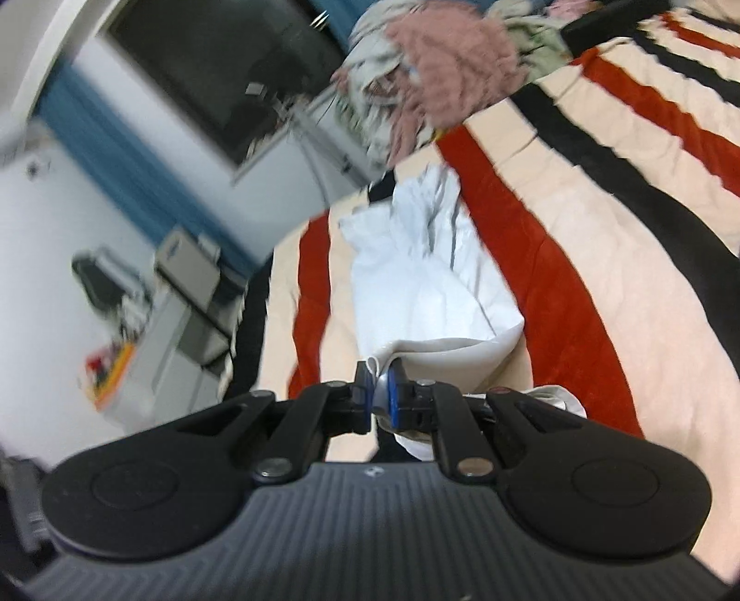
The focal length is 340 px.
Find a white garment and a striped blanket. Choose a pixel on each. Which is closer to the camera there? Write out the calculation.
White garment: at (435, 303), depth ≈ 46.8 cm
Striped blanket: at (600, 180), depth ≈ 41.5 cm
Comparison: 41.5 < 46.8
Closer: striped blanket
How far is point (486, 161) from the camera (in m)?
0.62
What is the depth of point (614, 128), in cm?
44.5
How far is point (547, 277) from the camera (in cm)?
38.6
